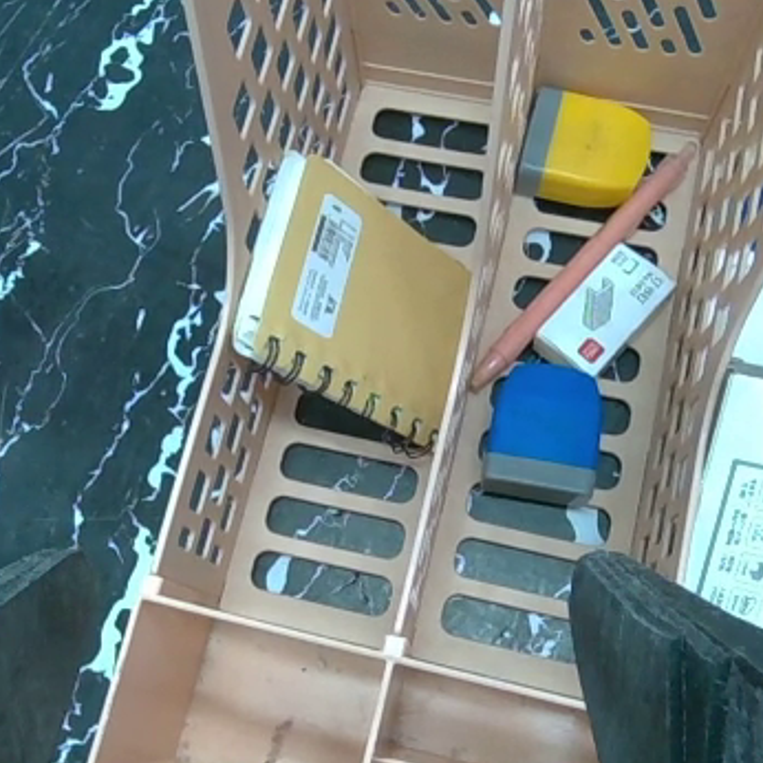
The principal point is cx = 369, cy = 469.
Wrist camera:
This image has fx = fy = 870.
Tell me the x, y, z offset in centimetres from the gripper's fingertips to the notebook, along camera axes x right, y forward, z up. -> (0.1, 17.0, 7.6)
